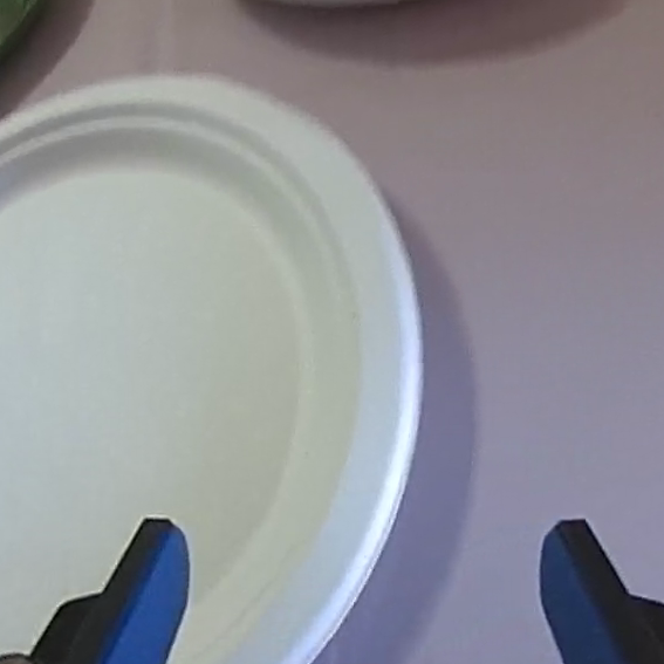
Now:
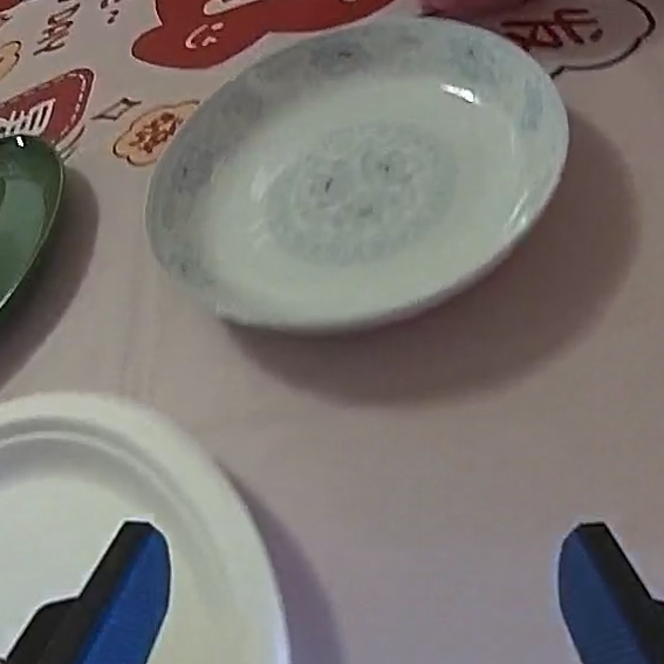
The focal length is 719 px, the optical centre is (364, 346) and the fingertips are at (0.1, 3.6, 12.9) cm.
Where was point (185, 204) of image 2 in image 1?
out of view
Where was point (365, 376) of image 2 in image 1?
[404, 42]
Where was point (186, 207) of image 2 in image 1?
out of view
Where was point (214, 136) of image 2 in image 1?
out of view
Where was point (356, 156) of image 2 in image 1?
out of view
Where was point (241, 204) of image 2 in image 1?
out of view
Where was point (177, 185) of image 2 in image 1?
out of view
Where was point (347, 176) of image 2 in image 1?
out of view
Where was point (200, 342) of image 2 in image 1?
[229, 37]
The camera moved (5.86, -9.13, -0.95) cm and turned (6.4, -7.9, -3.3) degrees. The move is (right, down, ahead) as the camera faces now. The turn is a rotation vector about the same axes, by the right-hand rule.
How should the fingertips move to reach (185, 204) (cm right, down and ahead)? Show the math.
In image 1: out of view, so can't triangulate
Depth ~ 31.0 cm
Right of the camera ~ -8.0 cm
Down from the camera ~ -6.4 cm
From the fingertips = (right, down, depth) - fingertips = (-8.0, -6.4, 31.0) - (0.1, 3.6, 12.9) = (-8.1, -10.0, 18.1) cm
Between the fingers? no
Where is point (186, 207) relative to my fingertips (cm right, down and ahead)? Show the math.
In image 1: out of view, so can't triangulate
Depth ~ 31.0 cm
Right of the camera ~ -7.9 cm
Down from the camera ~ -6.2 cm
From the fingertips = (right, down, depth) - fingertips = (-7.9, -6.2, 31.0) - (0.1, 3.6, 12.9) = (-8.0, -9.8, 18.1) cm
Between the fingers? no
